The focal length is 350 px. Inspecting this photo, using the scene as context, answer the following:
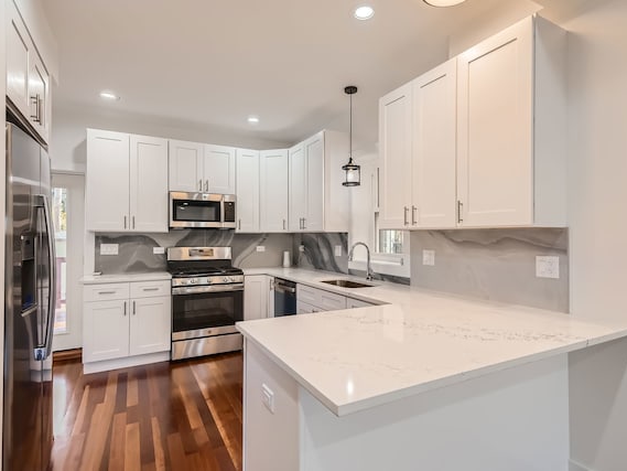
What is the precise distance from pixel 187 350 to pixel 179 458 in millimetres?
1732

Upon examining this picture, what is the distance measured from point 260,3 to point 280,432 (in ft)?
7.23

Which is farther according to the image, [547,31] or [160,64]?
[160,64]

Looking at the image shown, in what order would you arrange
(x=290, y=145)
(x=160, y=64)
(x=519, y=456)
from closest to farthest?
1. (x=519, y=456)
2. (x=160, y=64)
3. (x=290, y=145)

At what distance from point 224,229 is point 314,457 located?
369 cm

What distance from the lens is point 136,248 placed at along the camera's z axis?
409 centimetres

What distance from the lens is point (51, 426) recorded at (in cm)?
207

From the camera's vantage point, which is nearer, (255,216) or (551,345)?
(551,345)

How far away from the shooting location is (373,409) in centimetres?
124

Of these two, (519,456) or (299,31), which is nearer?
(519,456)

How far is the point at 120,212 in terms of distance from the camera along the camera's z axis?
3.71m

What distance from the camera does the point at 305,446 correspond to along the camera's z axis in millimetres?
1132

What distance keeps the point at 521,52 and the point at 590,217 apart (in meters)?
0.87

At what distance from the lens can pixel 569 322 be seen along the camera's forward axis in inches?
63.5

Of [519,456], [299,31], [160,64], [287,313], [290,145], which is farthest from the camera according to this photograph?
[290,145]

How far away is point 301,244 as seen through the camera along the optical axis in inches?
190

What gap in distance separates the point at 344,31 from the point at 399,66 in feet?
2.21

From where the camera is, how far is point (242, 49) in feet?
8.28

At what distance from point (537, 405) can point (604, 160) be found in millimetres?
1213

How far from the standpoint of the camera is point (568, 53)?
69.3 inches

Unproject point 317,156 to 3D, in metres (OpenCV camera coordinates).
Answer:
(0.05, -0.87, 3.80)

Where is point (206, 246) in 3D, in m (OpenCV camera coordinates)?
(-1.35, 0.14, 4.43)

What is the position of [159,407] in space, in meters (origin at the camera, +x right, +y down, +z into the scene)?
(-1.18, 1.31, 2.69)
